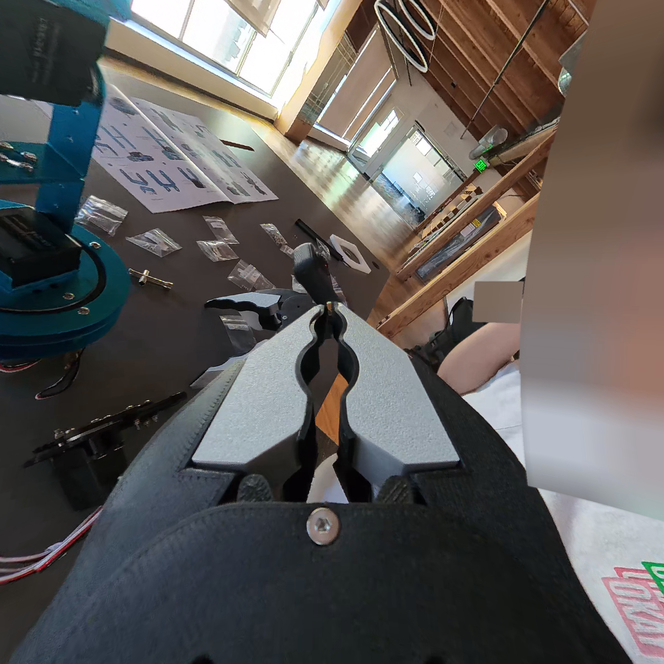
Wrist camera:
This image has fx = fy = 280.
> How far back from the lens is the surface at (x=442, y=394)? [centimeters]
8.2 cm
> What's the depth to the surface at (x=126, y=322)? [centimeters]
28.7 cm
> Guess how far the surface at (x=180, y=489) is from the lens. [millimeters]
60 mm
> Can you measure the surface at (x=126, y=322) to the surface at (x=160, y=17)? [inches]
198.4 in
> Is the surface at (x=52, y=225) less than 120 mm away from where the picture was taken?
No
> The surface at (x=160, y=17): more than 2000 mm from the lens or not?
Yes
